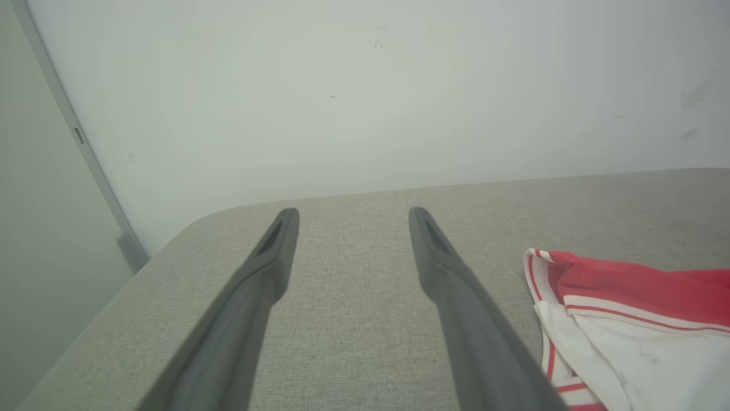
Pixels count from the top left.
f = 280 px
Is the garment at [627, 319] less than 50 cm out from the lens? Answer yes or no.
Yes.
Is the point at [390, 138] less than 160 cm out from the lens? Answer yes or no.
Yes.
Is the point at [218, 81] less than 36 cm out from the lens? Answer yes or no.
No.
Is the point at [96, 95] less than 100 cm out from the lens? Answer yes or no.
Yes.
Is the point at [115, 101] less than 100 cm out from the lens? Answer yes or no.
Yes.
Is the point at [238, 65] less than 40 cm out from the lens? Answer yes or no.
No.
